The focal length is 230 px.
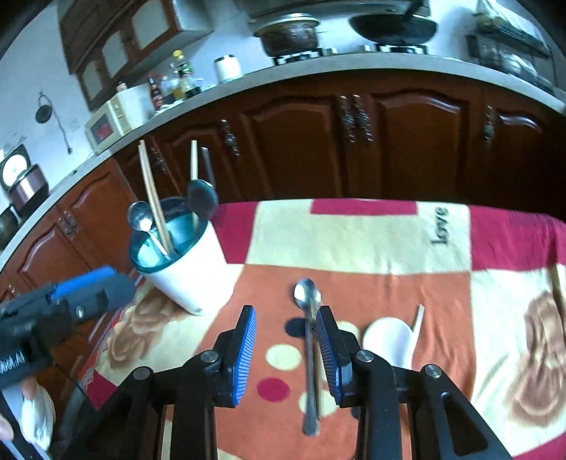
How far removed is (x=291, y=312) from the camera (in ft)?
0.90

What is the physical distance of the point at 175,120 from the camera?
749 mm

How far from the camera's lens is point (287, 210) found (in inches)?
14.37

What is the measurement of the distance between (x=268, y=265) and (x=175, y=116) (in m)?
0.73

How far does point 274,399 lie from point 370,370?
184 mm

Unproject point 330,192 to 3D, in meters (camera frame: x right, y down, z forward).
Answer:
(0.165, -0.132, 0.783)

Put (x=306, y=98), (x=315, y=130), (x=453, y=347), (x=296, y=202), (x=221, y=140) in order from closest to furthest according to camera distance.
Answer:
(x=453, y=347) → (x=296, y=202) → (x=306, y=98) → (x=315, y=130) → (x=221, y=140)

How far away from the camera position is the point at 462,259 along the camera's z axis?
0.24m

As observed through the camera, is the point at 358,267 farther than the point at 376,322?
Yes

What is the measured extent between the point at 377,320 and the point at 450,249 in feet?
0.48

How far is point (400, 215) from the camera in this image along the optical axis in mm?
295

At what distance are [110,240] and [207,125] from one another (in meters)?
0.83

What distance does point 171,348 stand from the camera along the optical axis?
0.881 ft

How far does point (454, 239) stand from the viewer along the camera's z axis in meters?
0.25

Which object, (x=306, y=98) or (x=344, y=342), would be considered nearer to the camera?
(x=344, y=342)

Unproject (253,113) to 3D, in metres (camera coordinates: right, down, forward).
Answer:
(-0.094, -0.377, 0.670)

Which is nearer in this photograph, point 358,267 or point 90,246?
point 358,267

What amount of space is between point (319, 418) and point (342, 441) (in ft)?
0.11

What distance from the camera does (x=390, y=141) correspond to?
23.25 inches

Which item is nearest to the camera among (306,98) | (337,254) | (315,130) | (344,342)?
(344,342)

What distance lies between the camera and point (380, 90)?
50.3 centimetres

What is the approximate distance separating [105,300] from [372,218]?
1.038 ft

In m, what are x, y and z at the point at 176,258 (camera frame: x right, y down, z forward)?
(-0.117, 0.029, 0.233)
